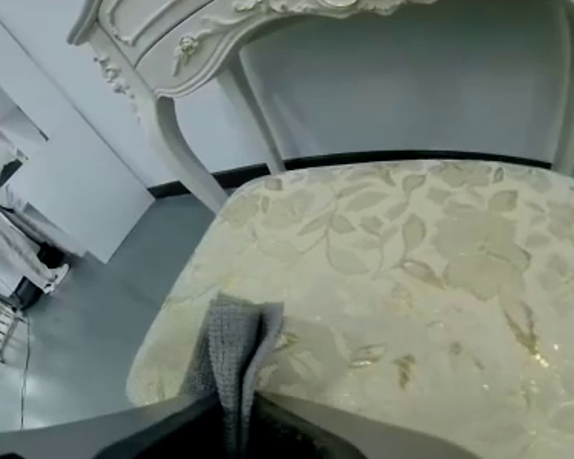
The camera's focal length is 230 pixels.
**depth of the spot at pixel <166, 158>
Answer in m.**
0.491 meters.

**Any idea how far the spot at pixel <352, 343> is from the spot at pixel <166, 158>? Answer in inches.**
I'd say 21.4 inches.

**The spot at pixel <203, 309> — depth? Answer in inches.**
The depth is 5.6 inches.

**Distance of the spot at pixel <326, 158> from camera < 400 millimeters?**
no

